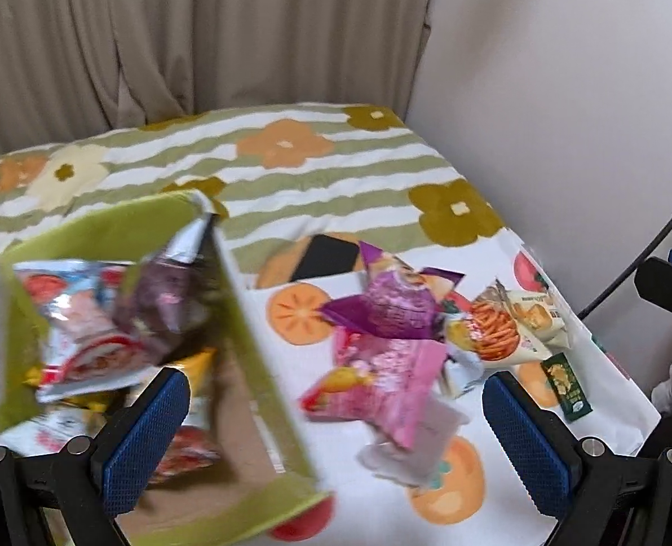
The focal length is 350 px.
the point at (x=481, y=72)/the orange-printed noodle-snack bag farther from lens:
The point at (x=481, y=72).
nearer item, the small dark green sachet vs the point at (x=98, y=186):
The small dark green sachet.
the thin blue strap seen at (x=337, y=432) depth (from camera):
Thin blue strap not found.
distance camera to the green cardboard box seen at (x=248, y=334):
24.4 cm.
